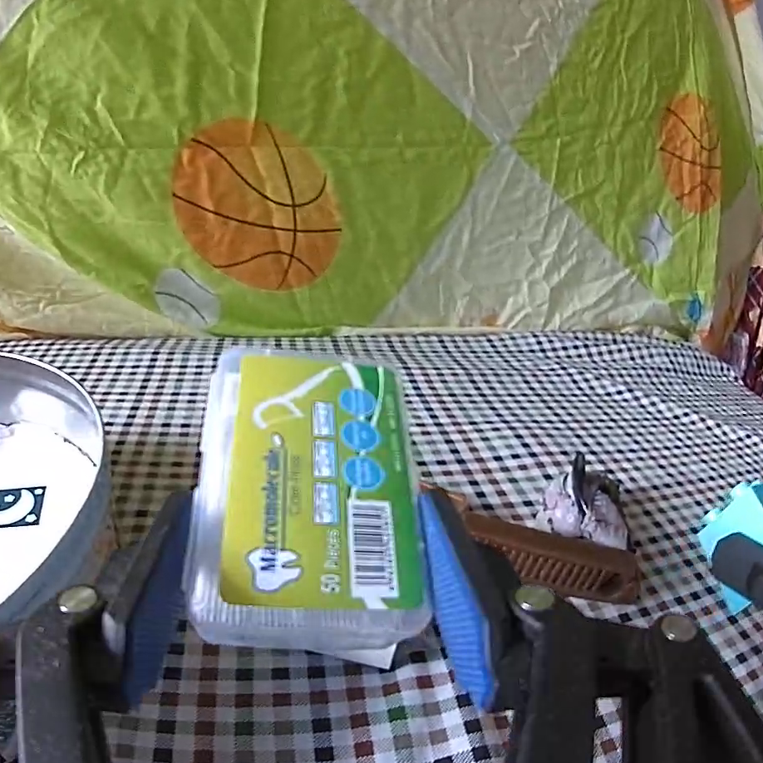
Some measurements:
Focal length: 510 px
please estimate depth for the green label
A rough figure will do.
~107 millimetres

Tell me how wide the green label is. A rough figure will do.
~43 millimetres

